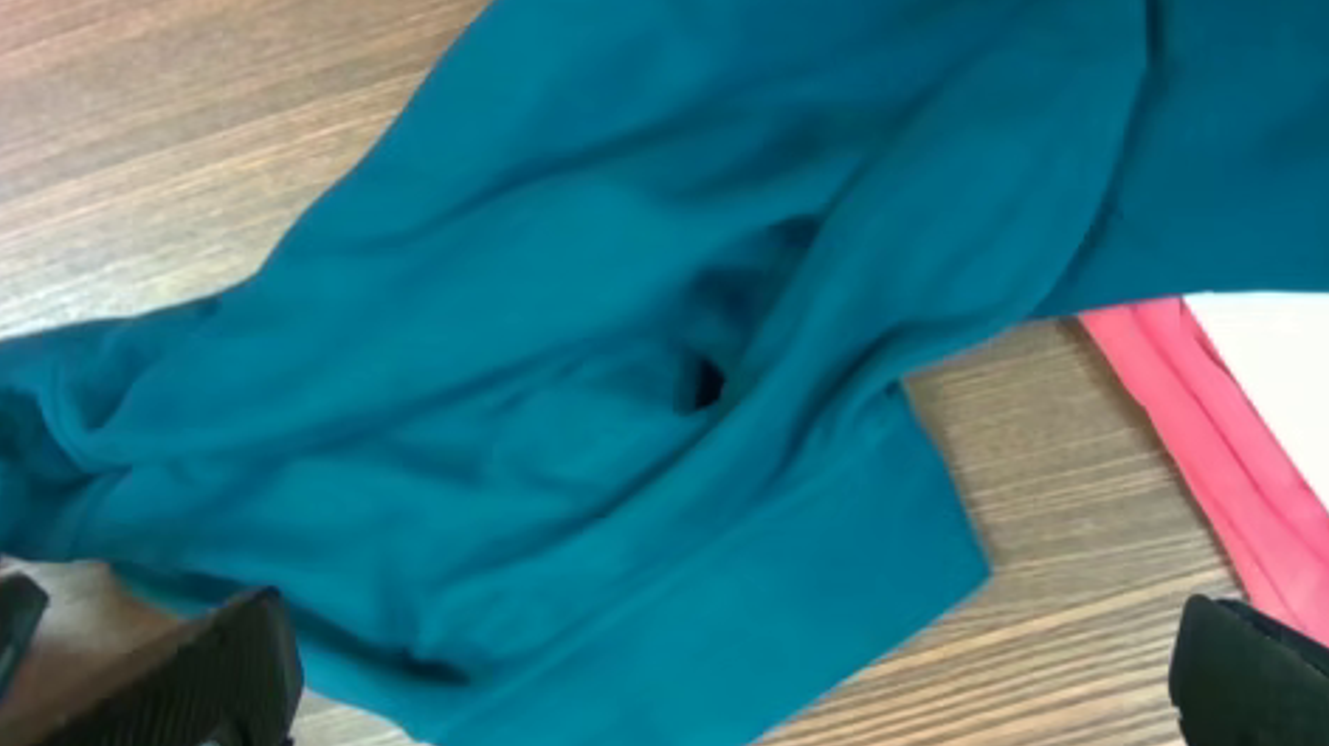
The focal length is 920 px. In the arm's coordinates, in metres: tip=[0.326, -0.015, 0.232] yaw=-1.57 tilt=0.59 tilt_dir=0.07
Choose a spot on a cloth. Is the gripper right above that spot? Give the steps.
Cloth: at (984, 63)
Going straight down, the gripper lands at: (787, 504)
Error right in the image ≈ 0.070 m
Error up in the image ≈ 0.154 m
Image right, in the arm's axes = (cos(yaw), sin(yaw)) = (cos(-1.57), sin(-1.57)) = (0.001, -1.000)
Image up, in the arm's axes = (-sin(yaw), cos(yaw)) = (1.000, 0.001)
Move = error right × image right + error up × image up = 0.070 × (0.001, -1.000) + 0.154 × (1.000, 0.001) = (0.154, -0.070) m
Goal = tip + move = (0.326, -0.015) + (0.154, -0.070) = (0.480, -0.085) m
Distance to move = √(0.154² + (-0.070)²) = 0.169 m
Lined up (within 0.02 m)? 0.169 ≥ 0.02, so no
